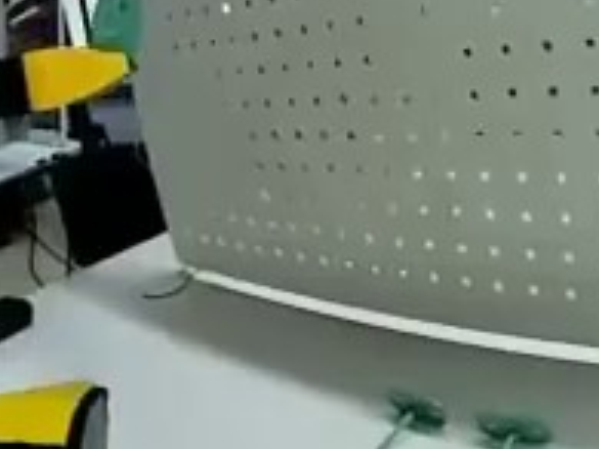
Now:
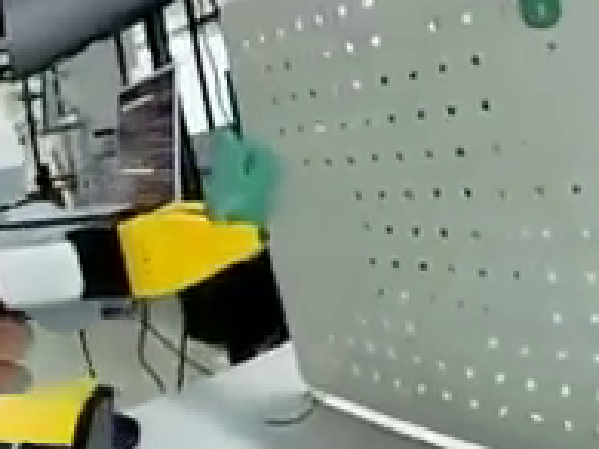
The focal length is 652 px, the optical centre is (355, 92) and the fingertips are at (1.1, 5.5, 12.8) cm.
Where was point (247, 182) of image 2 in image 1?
[121, 19]
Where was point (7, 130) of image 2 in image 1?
out of view
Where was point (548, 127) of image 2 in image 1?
[407, 42]
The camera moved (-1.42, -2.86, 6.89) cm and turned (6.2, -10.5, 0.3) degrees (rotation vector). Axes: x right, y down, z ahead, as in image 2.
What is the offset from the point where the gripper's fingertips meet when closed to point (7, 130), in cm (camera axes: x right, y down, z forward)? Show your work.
Same point in image 1: out of view, so can't triangulate
Estimated depth: about 26.3 cm
Right of the camera: about -15.7 cm
Down from the camera: about 1.7 cm
From the fingertips = (right, down, depth) - fingertips = (-15.7, 1.7, 26.3) - (1.1, 5.5, 12.8) = (-16.8, -3.8, 13.5) cm
Between the fingers? no
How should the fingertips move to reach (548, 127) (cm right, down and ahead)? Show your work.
Same point in image 1: (407, 42)
Lens distortion: too large to triangulate
Estimated depth: about 34.4 cm
Right of the camera: about 10.5 cm
Down from the camera: about 1.9 cm
From the fingertips = (right, down, depth) - fingertips = (10.5, 1.9, 34.4) - (1.1, 5.5, 12.8) = (9.4, -3.6, 21.6) cm
Between the fingers? no
